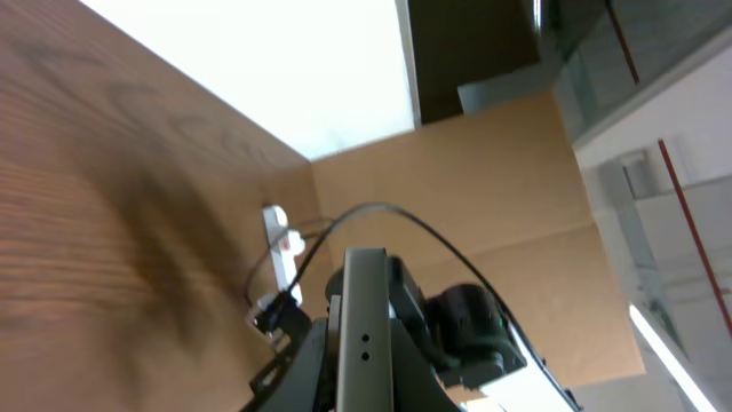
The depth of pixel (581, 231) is 40.7 inches.
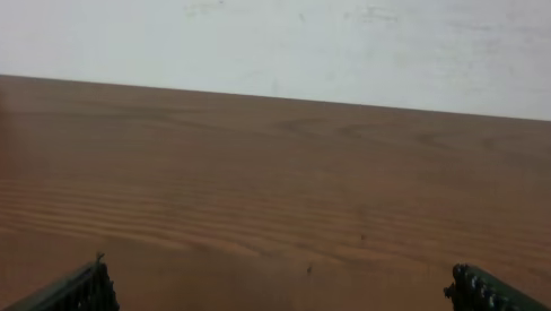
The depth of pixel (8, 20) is 23.5 inches.
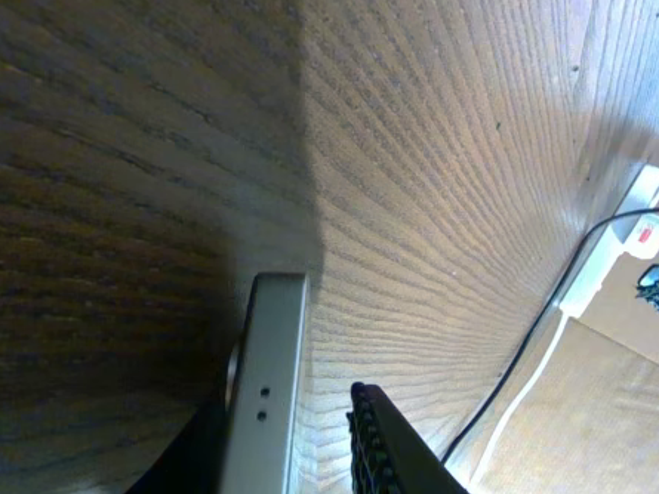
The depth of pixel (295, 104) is 2.9 inches.
